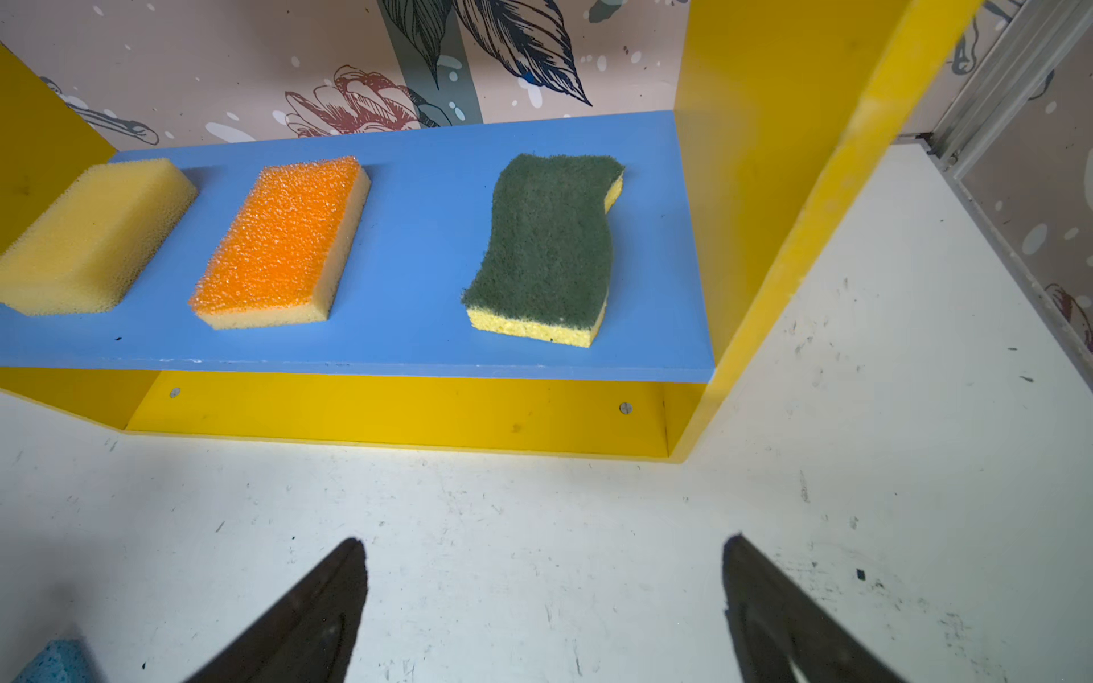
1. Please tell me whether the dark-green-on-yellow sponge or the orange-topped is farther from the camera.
orange-topped
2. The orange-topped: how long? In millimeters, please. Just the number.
113
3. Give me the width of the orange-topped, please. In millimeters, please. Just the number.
74
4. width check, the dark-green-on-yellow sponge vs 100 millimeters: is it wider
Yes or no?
No.
